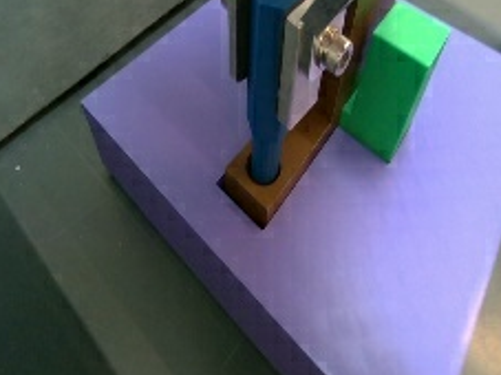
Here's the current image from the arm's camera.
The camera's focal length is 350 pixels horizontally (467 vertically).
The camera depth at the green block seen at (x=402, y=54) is 16.8 centimeters.
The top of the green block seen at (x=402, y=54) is 10.8 centimeters above the table.
